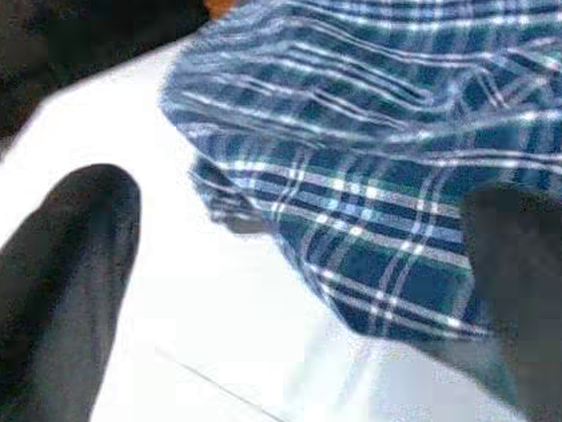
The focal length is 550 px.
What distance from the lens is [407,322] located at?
0.500ft

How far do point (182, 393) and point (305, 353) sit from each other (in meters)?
0.05

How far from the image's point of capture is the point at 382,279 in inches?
6.21

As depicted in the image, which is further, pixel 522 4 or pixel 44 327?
pixel 522 4

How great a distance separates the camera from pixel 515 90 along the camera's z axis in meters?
0.18

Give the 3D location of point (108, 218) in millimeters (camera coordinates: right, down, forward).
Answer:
(-27, 1, 84)

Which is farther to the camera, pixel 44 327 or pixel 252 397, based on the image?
pixel 252 397

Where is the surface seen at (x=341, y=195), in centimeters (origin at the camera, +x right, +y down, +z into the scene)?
(1.9, -0.5, 17.6)

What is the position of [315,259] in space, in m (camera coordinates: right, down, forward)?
(0.011, 0.015, 0.170)

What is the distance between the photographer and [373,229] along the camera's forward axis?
0.17 m

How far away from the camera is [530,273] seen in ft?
0.26

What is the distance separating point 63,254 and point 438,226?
111 mm

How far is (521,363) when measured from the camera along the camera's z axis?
8.8cm

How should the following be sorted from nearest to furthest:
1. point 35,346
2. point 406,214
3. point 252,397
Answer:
1. point 35,346
2. point 406,214
3. point 252,397

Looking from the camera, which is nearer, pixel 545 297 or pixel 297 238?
pixel 545 297

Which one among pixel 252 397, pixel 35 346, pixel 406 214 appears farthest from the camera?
pixel 252 397

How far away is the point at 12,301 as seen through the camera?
63mm

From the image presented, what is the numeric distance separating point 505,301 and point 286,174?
107 millimetres

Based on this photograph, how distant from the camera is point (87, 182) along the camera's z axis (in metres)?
0.09

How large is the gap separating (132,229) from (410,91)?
156 mm

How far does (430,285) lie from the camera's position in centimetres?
14.9

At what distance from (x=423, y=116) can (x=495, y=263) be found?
12.0 centimetres

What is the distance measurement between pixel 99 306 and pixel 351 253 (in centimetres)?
9.6
